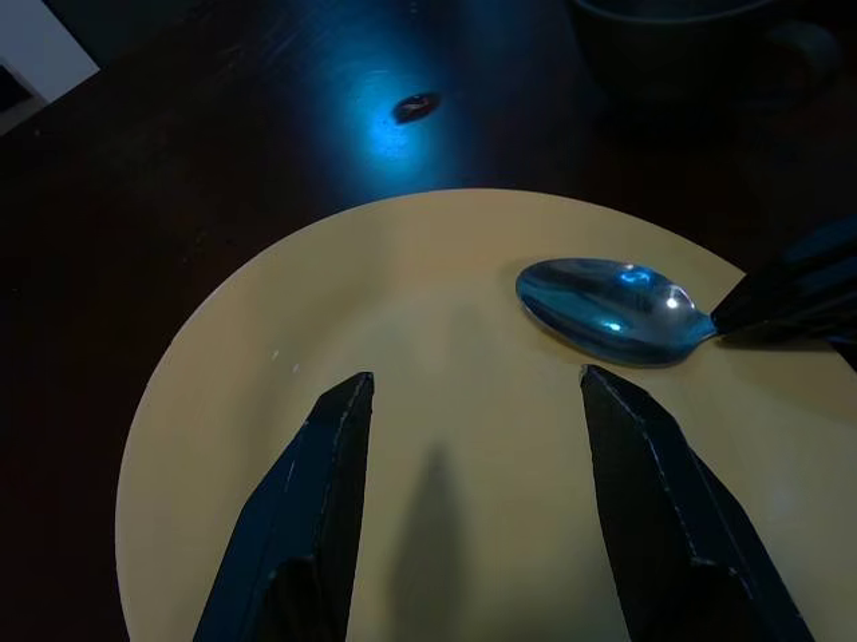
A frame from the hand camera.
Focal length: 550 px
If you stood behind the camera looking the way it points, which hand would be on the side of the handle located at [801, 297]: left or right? right
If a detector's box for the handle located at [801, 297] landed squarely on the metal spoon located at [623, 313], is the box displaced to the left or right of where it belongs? left
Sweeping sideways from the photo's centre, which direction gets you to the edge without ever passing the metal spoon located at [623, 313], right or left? left
